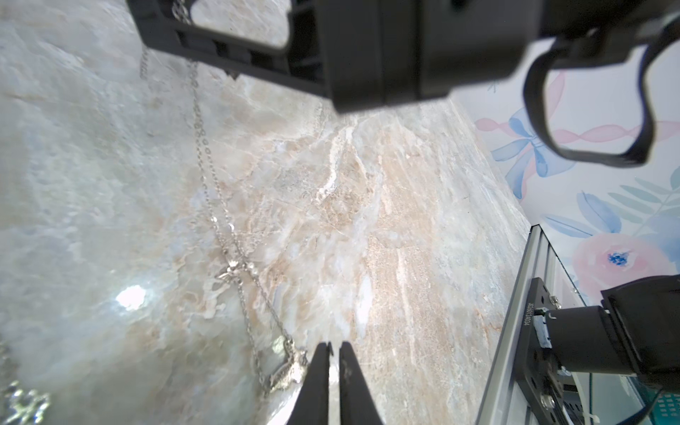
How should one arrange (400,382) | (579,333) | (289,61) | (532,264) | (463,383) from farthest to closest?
(532,264)
(579,333)
(463,383)
(400,382)
(289,61)

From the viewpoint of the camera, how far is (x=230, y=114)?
0.147m

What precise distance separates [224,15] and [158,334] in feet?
0.655

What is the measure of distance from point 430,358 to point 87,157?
223 mm

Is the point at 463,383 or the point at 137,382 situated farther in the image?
the point at 463,383

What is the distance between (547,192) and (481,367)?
17.59 inches

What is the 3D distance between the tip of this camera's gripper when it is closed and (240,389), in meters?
0.045

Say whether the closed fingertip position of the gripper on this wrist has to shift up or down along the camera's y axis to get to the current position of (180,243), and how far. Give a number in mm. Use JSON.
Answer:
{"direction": "up", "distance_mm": 39}

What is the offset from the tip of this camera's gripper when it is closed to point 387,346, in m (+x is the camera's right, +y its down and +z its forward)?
(0.034, 0.029, 0.060)

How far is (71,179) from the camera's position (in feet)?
0.305

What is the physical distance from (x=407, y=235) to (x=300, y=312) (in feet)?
0.398

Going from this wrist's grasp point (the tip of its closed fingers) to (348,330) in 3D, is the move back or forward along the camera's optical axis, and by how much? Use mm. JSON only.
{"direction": "forward", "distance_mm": 46}

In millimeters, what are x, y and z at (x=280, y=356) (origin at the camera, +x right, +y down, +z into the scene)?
(-26, 63, 114)

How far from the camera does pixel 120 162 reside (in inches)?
4.12

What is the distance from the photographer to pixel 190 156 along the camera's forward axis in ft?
0.404

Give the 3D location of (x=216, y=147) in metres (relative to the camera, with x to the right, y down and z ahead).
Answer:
(-0.067, -0.036, 0.134)

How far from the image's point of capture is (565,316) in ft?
0.883

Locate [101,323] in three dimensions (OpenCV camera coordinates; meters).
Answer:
(-0.083, 0.035, 0.084)

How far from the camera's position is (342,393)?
6.7cm

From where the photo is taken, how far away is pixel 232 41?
0.072m

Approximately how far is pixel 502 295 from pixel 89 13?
407 mm

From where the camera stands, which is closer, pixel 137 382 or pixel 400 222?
pixel 137 382

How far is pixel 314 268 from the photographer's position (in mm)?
143

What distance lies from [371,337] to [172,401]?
104 mm

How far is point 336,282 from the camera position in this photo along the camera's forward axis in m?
0.149

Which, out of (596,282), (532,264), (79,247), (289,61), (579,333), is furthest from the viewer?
(596,282)

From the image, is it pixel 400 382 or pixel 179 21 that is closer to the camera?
pixel 179 21
